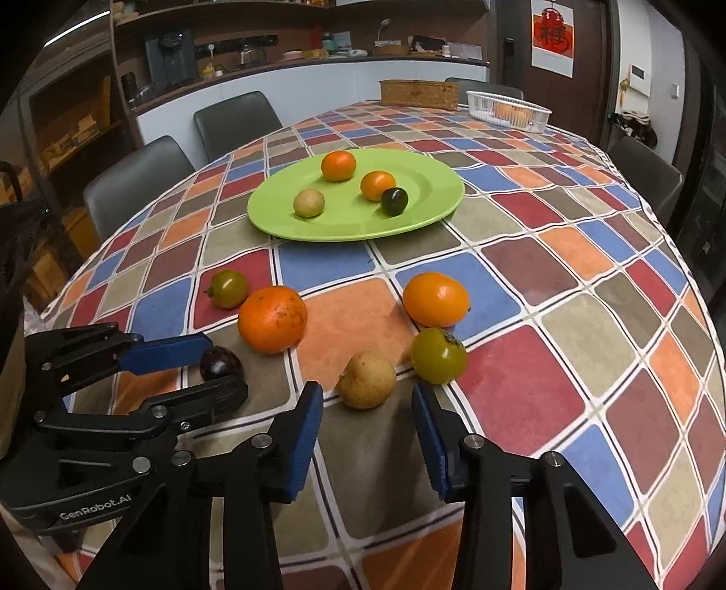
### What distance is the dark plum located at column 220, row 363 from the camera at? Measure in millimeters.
130

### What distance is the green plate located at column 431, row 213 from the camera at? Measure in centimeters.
20.8

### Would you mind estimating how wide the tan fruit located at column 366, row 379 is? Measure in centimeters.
2.9

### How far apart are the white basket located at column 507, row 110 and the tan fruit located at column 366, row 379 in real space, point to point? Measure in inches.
29.8

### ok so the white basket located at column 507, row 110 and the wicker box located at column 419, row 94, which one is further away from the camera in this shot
wicker box

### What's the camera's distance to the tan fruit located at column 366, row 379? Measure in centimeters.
12.0

